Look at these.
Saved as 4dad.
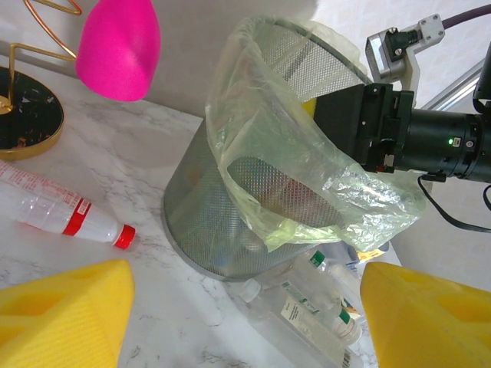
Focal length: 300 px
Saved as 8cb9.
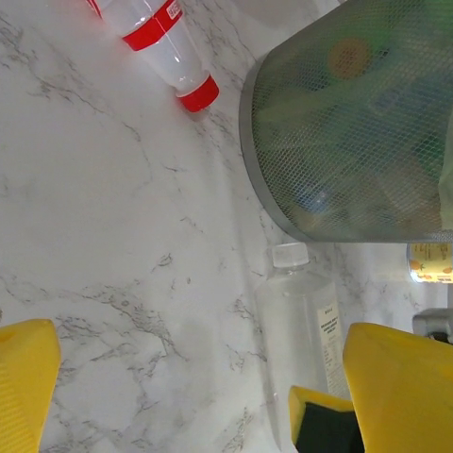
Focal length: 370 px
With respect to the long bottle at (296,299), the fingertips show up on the left side of the frame.
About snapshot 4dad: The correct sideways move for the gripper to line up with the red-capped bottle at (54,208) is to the left.
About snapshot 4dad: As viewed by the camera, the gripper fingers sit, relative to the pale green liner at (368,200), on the left.
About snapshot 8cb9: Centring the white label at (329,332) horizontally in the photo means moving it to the left.
